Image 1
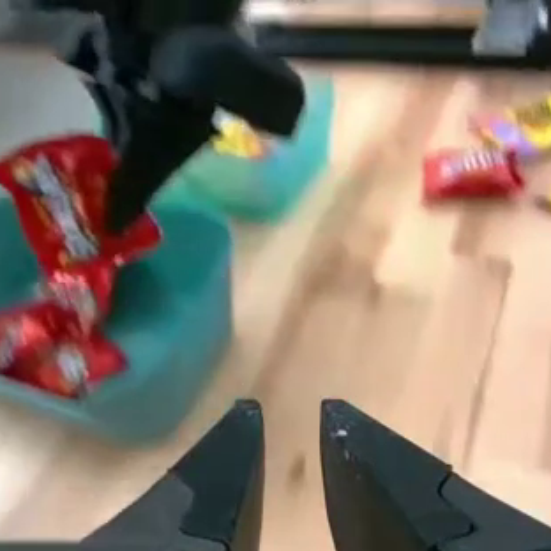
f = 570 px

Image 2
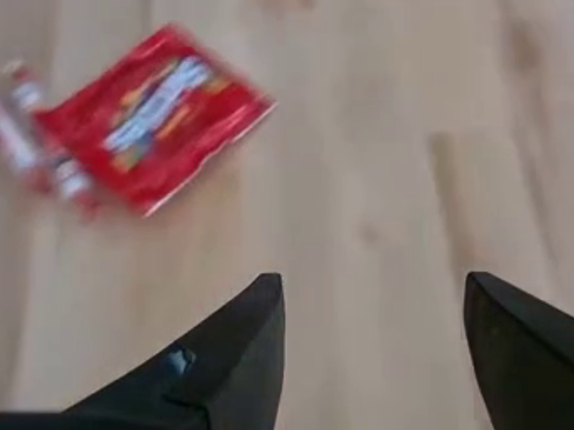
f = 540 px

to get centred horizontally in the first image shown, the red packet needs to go left.
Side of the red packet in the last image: left.
